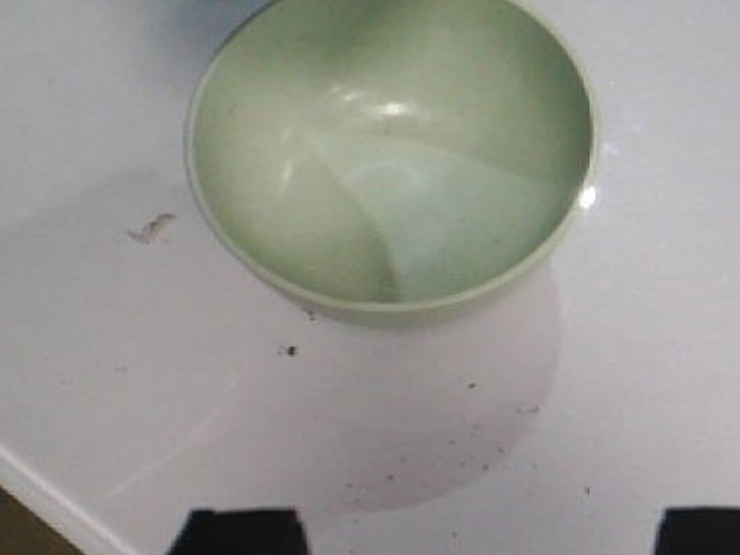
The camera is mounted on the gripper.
1. Order the spot at [736, 79] and the spot at [570, 109] by distance to the camera: which is closest?
the spot at [570, 109]
2. Order the spot at [600, 445] and the spot at [293, 553] by distance to the camera: which is closest?
the spot at [293, 553]
3. distance the spot at [372, 501] and the spot at [293, 553]
[inches]
roughly 8.8 inches
4. Estimate how far from the lens the spot at [372, 501] is. [inches]
roughly 12.8 inches
5. Range to the spot at [205, 85], in inches?
roughly 12.7 inches
6. how far away is the spot at [205, 85] from the spot at [600, 445]
[inches]
roughly 6.9 inches
